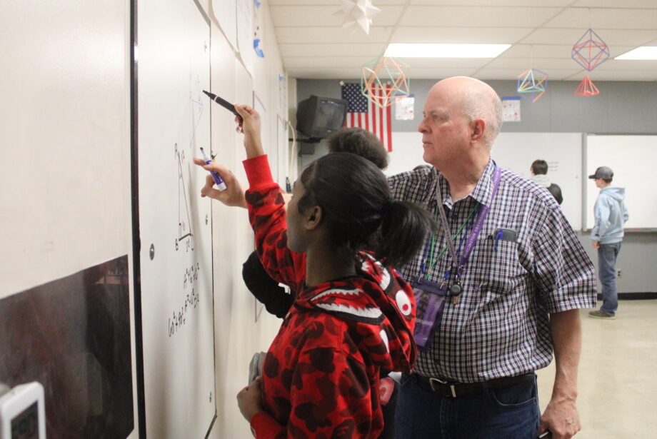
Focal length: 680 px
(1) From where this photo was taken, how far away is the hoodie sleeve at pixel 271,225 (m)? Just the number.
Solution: 1.52
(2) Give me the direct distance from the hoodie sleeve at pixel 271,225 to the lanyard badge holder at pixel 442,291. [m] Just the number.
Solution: 0.45
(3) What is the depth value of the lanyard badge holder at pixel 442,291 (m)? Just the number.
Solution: 1.63
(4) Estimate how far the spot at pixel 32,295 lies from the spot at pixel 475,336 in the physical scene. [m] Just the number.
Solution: 1.06
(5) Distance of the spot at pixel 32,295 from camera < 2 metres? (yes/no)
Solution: Yes
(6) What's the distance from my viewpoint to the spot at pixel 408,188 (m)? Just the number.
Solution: 1.81
